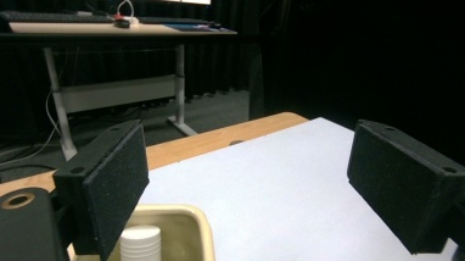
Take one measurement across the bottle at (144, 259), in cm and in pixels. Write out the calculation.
Actual size ≈ 2.4 cm
Edge pixels: (121, 259), (160, 259)
Size in pixels = 160 − 121 = 39 px
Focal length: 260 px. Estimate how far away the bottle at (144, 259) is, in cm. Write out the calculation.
Depth = focal length × actual size / size in pixels = 260 × 2.4 / 39 = 16.0 cm
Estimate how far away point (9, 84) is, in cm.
136.6
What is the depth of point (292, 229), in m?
0.32
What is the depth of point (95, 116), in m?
2.07
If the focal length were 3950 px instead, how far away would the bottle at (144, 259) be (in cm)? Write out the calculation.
Depth = focal length × actual size / size in pixels = 3950 × 2.4 / 39 = 243.1 cm
